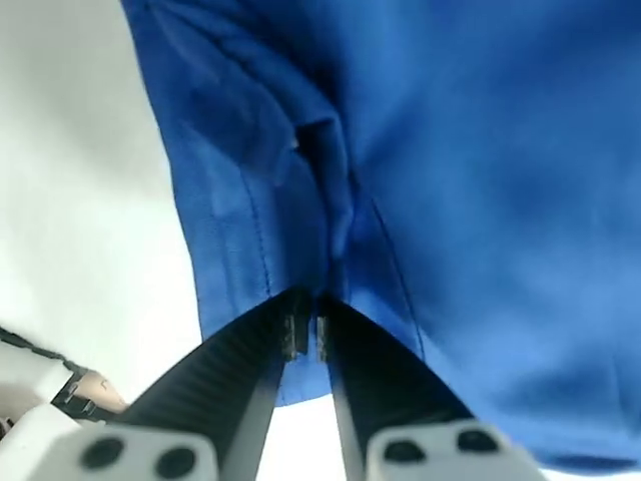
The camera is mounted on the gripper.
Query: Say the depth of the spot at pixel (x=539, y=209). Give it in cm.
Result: 10.2
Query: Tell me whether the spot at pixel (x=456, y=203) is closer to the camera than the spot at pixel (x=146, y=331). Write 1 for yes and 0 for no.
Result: 1
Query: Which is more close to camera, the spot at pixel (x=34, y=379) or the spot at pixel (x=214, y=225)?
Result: spot at pixel (x=214, y=225)
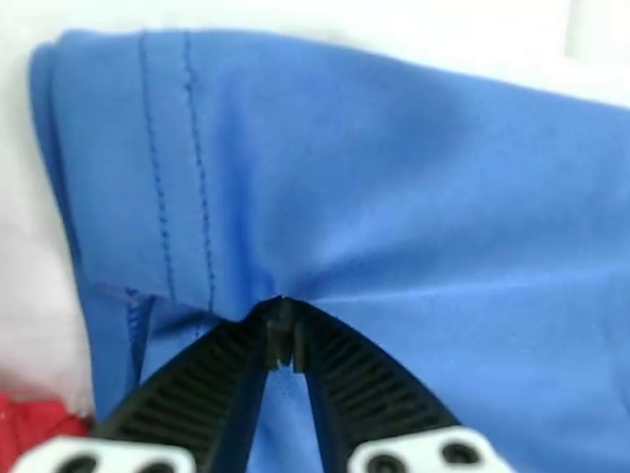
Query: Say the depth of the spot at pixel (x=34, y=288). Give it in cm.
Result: 12.4
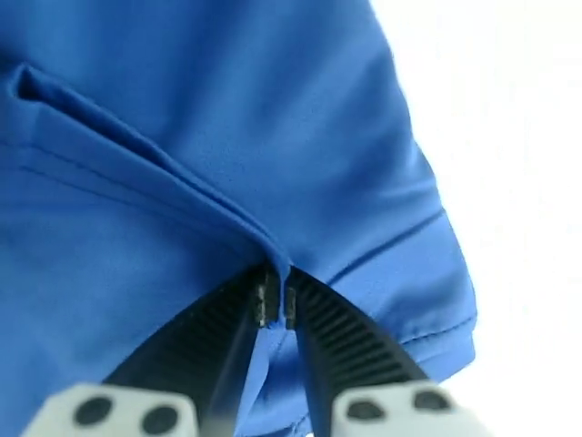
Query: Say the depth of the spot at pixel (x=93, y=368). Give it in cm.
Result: 14.2
